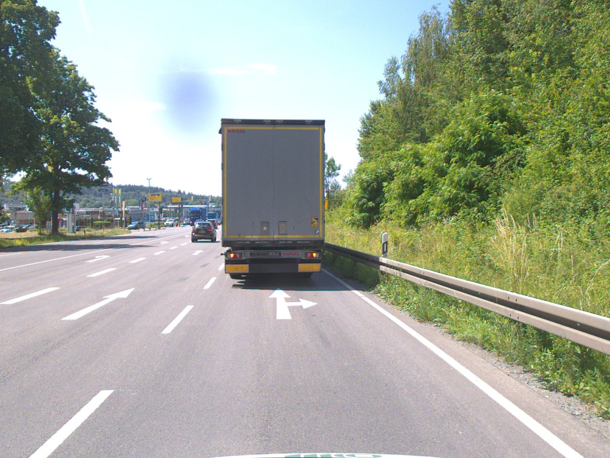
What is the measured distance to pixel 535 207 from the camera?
17261 millimetres

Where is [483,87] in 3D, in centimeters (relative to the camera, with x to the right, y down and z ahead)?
(787, -593, 2710)

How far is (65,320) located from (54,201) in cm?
5681

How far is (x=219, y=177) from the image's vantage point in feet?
49.7

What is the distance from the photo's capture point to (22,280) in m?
16.4

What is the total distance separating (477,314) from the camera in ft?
27.8

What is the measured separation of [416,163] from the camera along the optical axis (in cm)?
2954

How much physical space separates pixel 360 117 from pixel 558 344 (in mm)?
61313

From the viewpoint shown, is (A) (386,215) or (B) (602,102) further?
(A) (386,215)

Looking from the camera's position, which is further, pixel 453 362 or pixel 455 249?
pixel 455 249

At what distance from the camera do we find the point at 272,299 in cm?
1272

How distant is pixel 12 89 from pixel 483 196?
30028mm

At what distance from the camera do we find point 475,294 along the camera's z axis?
8606 mm

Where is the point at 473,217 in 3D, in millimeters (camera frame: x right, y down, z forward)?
(5655, -366, 20696)

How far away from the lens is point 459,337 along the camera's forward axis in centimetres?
847

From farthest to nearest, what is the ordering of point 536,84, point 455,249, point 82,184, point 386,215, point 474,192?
1. point 82,184
2. point 386,215
3. point 536,84
4. point 474,192
5. point 455,249

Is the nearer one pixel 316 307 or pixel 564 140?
pixel 316 307

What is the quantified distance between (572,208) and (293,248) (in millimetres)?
7435

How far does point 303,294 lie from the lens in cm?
1348

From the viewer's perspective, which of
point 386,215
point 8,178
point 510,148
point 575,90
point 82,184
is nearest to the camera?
point 575,90

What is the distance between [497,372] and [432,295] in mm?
3664

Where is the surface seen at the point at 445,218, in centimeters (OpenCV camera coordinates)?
(553, -39, 2432)

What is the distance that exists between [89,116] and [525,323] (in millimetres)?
58678
